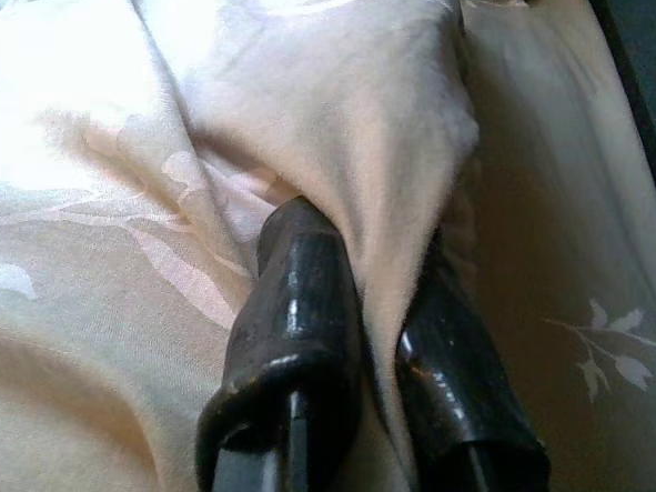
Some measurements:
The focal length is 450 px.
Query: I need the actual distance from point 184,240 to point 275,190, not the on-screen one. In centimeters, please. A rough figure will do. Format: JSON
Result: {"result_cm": 2}
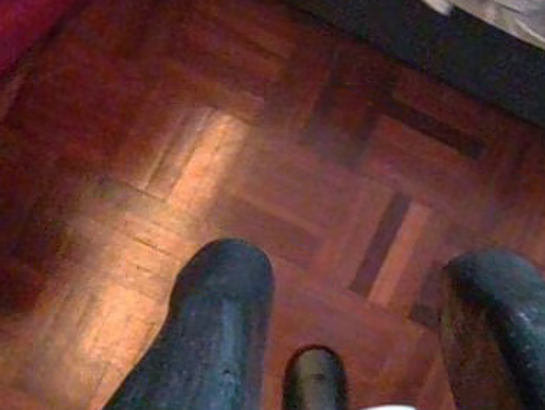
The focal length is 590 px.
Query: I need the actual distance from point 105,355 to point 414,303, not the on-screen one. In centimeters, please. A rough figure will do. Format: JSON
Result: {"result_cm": 35}
